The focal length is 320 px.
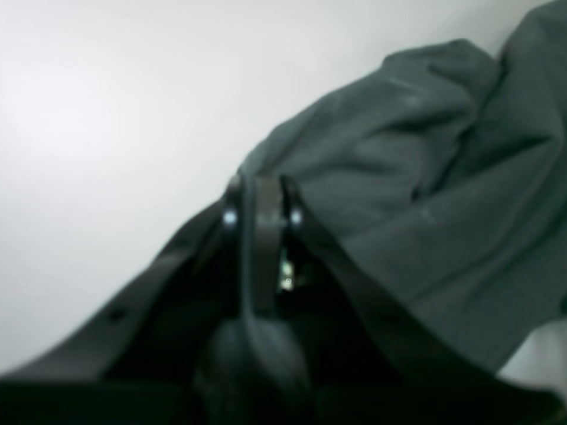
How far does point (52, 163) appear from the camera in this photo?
0.130 metres

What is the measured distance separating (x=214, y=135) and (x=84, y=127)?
5.8 cm

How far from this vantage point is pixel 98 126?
138 mm

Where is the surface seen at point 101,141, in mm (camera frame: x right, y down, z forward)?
(-82, -32, 138)

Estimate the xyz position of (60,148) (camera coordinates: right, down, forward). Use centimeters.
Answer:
(-9.7, -2.8, 13.1)

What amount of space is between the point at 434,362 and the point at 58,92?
16.5 centimetres

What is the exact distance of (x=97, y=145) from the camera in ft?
0.450

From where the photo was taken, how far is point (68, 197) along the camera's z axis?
0.131 metres

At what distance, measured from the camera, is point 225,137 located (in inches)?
6.27

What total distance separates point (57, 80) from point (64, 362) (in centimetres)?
13.4

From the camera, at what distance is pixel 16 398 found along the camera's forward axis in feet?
0.126

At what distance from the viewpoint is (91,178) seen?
0.443 feet

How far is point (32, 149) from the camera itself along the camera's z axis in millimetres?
127

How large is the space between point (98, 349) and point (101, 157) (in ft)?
0.359

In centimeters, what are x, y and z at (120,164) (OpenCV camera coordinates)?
(-7.4, -2.2, 14.0)

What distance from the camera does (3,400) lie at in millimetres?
38
